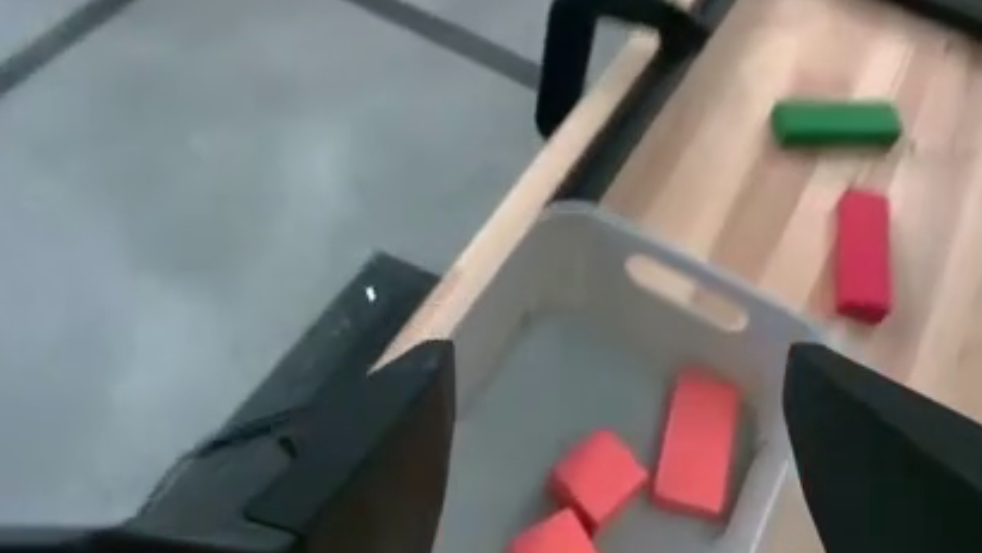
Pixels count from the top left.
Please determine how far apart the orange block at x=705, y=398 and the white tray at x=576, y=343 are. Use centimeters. 6.6cm
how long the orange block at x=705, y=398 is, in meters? 0.063m
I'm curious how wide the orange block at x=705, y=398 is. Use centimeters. 3.0cm
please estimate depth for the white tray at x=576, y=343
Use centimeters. 37.6cm
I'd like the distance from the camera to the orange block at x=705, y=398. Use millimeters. 355mm
